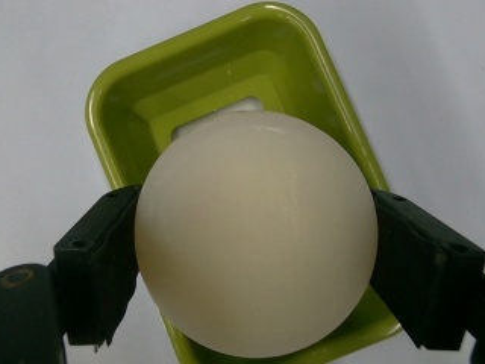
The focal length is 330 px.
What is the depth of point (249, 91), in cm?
14.4
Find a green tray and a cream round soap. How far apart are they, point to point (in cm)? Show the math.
Green tray: at (250, 56), depth ≈ 13.7 cm
Cream round soap: at (256, 217), depth ≈ 7.4 cm
Difference across the image ≈ 6.0 cm
Depth difference = 13.7 − 7.4 = 6.3 cm
Distance = √(difference across the image² + depth difference²) = √(6.0² + 6.3²) = 8.7 cm
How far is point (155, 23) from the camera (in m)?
0.158
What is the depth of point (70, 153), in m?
0.158
